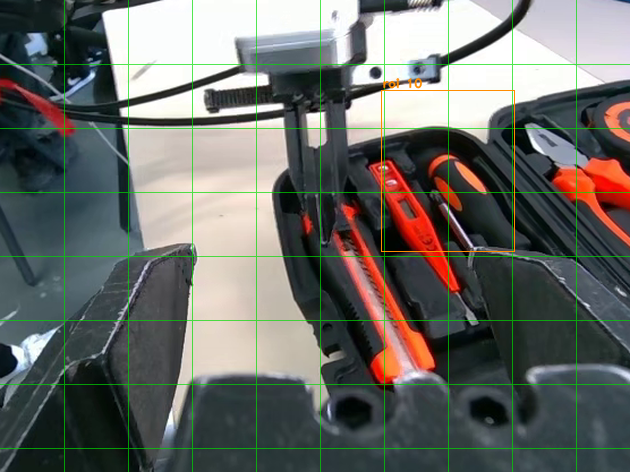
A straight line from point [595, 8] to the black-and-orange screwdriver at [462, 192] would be 34 cm long.
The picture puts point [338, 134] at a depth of 21 cm.
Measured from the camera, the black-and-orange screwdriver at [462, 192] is 26 cm away.
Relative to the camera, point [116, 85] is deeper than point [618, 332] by 37 cm.
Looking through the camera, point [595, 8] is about 45 cm away.
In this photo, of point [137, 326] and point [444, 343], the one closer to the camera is point [137, 326].
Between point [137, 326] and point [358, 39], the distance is 13 cm.
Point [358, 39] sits 16 cm from the camera.
